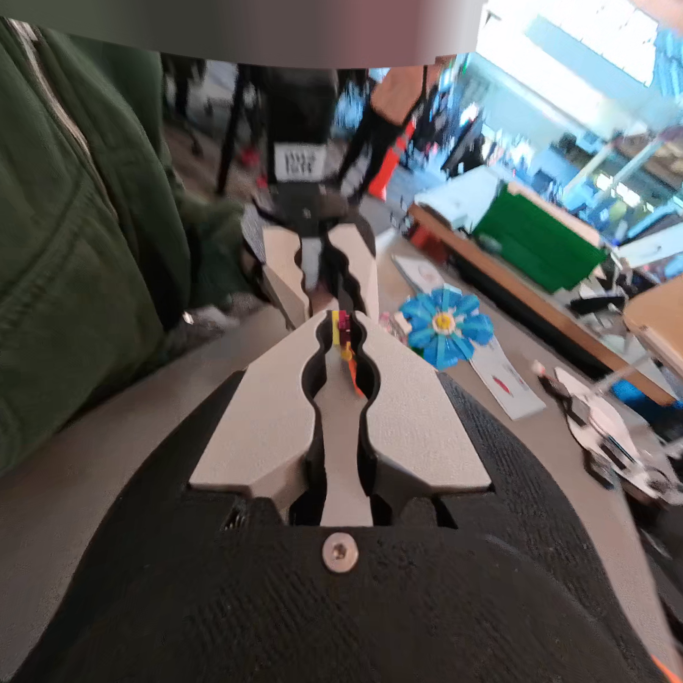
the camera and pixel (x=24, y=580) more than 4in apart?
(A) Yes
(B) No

(A) Yes

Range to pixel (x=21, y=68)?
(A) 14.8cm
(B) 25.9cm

(A) 14.8cm

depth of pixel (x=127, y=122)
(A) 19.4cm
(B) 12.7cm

(A) 19.4cm

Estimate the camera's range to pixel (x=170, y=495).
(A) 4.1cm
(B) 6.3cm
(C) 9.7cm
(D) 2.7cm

(B) 6.3cm

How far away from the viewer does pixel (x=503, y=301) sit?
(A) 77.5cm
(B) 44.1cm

(A) 77.5cm

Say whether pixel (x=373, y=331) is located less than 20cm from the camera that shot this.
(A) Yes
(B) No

(A) Yes

